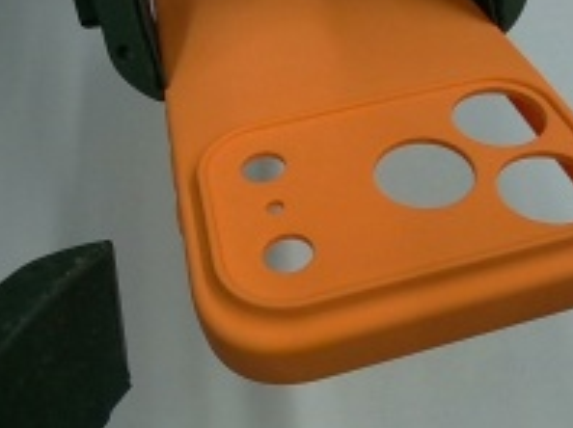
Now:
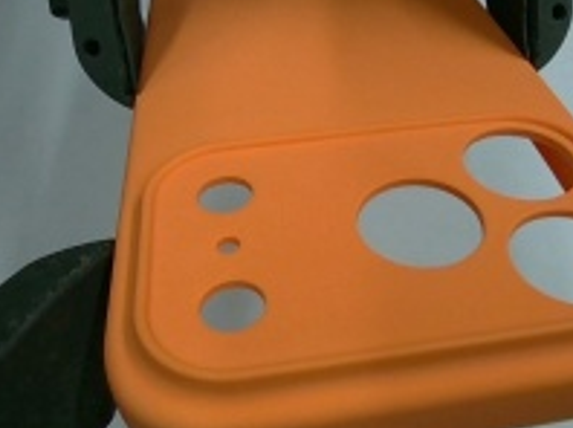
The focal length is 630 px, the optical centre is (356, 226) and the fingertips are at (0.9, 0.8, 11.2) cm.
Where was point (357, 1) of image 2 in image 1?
out of view
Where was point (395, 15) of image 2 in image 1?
out of view
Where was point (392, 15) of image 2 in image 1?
out of view
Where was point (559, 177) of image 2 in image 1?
[532, 125]
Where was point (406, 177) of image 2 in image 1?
[408, 138]
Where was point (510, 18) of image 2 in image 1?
out of view
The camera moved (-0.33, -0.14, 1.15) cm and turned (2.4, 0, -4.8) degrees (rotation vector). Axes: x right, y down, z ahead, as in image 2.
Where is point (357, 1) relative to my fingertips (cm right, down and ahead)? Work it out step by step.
Match in image 1: out of view, so can't triangulate
Depth by eye ≈ 13.3 cm
Right of the camera = (x − centre x) × depth ÷ focal length = (357 − 356) × 13.3 ÷ 630 = 0.0 cm
Down from the camera = (y − centre y) × depth ÷ focal length = (1 − 226) × 13.3 ÷ 630 = -4.8 cm
From the fingertips = (right, down, depth) − fingertips = (0.0, -4.8, 13.3) − (0.9, 0.8, 11.2) = (-0.9, -5.6, 2.1) cm
Between the fingers? no
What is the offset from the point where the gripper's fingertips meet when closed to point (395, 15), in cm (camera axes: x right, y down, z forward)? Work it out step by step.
Match in image 1: out of view, so can't triangulate
Depth by eye ≈ 12.6 cm
Right of the camera = (x − centre x) × depth ÷ focal length = (395 − 356) × 12.6 ÷ 630 = 0.8 cm
Down from the camera = (y − centre y) × depth ÷ focal length = (15 − 226) × 12.6 ÷ 630 = -4.2 cm
From the fingertips = (right, down, depth) − fingertips = (0.8, -4.2, 12.6) − (0.9, 0.8, 11.2) = (-0.1, -5.0, 1.4) cm
Between the fingers? no
